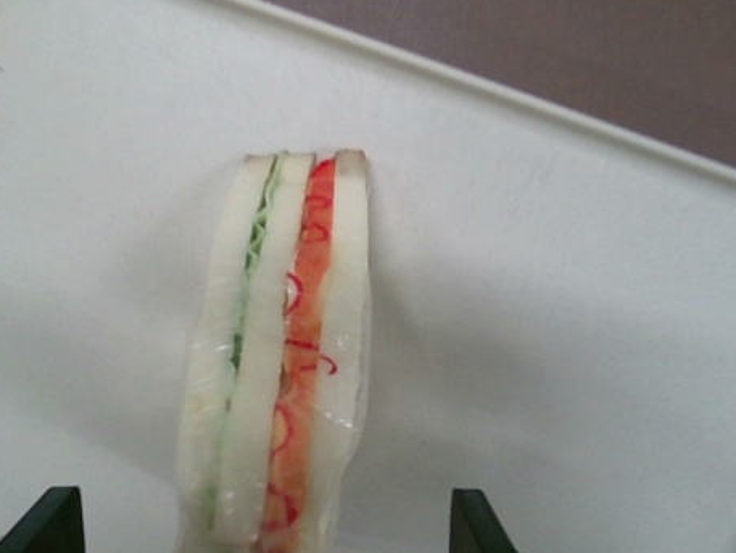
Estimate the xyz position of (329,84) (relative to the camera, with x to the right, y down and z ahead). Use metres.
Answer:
(-0.014, -0.070, 0.230)

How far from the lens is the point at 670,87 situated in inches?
9.10

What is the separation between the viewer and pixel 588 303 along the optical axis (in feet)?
0.805

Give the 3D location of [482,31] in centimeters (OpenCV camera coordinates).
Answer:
(4.0, -8.7, 22.7)

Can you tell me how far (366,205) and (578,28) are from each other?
9.7cm

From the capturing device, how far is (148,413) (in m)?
0.254

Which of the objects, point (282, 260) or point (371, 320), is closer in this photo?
point (282, 260)

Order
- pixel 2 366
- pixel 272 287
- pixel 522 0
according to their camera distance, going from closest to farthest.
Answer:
1. pixel 272 287
2. pixel 522 0
3. pixel 2 366

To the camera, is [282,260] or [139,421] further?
[139,421]

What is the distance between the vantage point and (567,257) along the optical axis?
0.242 meters

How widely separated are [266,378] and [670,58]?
0.179 m

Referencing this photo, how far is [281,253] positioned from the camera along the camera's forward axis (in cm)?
19.5

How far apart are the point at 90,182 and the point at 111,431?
10.4 centimetres

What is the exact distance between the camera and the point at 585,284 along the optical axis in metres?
0.244

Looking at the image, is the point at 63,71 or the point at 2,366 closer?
the point at 63,71

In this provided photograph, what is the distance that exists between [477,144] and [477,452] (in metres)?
0.122

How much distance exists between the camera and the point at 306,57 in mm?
228

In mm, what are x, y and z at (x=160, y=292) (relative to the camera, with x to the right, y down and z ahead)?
(-83, 6, 244)

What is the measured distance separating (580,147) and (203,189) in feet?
0.460

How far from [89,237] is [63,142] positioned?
37 millimetres

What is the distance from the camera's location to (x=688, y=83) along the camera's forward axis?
0.757 ft

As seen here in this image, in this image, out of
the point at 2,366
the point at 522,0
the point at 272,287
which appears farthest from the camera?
the point at 2,366

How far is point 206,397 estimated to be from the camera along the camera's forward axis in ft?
0.551
